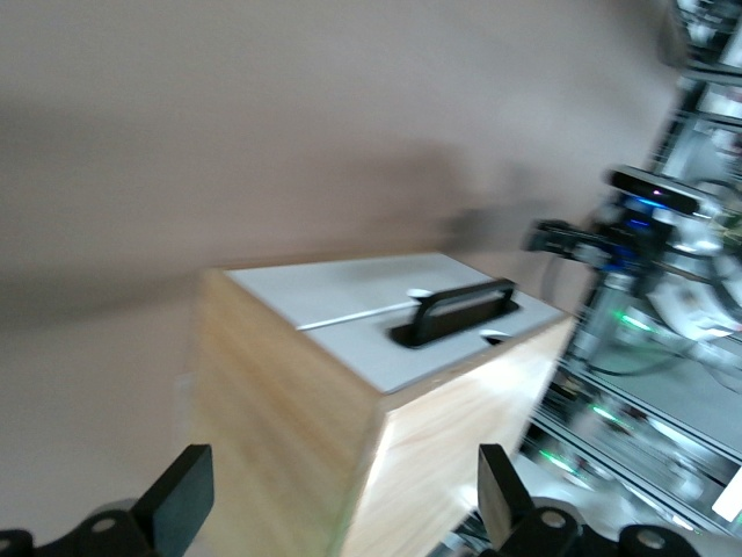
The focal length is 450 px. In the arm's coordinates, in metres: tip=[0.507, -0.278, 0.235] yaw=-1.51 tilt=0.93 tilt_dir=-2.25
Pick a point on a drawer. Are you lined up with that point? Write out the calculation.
Drawer: pixel (400, 357)
Spot straight below the gripper: (108, 226)
Gap right in the picture ≈ 0.111 m
Gap up in the picture ≈ -0.089 m
Picture right, in the arm's axes = (cos(yaw), sin(yaw)) = (cos(-1.51), sin(-1.51)) = (0.061, -0.998)
Picture up, in the arm's axes = (-sin(yaw), cos(yaw)) = (0.998, 0.061)
Move = gap right × picture right + gap up × picture up = 0.111 × (0.061, -0.998) + (-0.089) × (0.998, 0.061) = (-0.082, -0.116) m
New position = tip + move = (0.507, -0.278) + (-0.082, -0.116) = (0.425, -0.394) m
Length of the move = √((-0.082)² + (-0.116)²) = 0.142 m
Lined up (within 0.02 m)? 0.142 ≥ 0.02, so no
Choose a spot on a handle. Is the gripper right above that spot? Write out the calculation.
Handle: pixel (452, 312)
Spot straight below the gripper: (108, 226)
Gap right in the picture ≈ 0.195 m
Gap up in the picture ≈ -0.109 m
Picture right, in the arm's axes = (cos(yaw), sin(yaw)) = (cos(-1.51), sin(-1.51)) = (0.061, -0.998)
Picture up, in the arm's axes = (-sin(yaw), cos(yaw)) = (0.998, 0.061)
Move = gap right × picture right + gap up × picture up = 0.195 × (0.061, -0.998) + (-0.109) × (0.998, 0.061) = (-0.097, -0.201) m
New position = tip + move = (0.507, -0.278) + (-0.097, -0.201) = (0.410, -0.479) m
Length of the move = √((-0.097)² + (-0.201)²) = 0.223 m
Lined up (within 0.02 m)? 0.223 ≥ 0.02, so no
